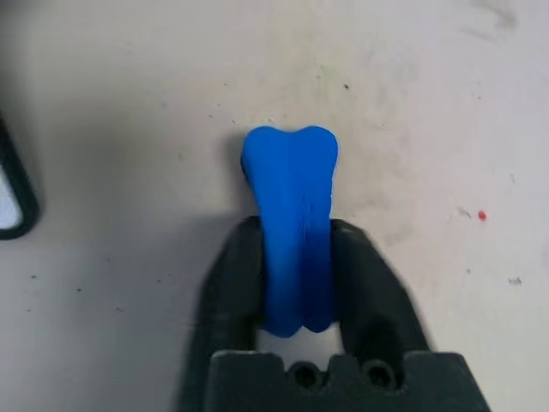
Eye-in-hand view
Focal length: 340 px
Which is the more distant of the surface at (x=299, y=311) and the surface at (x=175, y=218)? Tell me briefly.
Probably the surface at (x=175, y=218).
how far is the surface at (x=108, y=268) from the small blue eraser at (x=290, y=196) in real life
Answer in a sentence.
I'd say 0.076 m.
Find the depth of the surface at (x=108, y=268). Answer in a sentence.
It's 0.129 m away.
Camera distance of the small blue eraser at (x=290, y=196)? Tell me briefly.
Close to 0.111 m.
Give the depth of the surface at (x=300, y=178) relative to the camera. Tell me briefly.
Around 0.113 m.
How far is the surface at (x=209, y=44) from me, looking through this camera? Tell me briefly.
Estimated at 0.138 m.
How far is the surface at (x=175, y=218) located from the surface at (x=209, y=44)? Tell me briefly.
Estimated: 0.073 m.
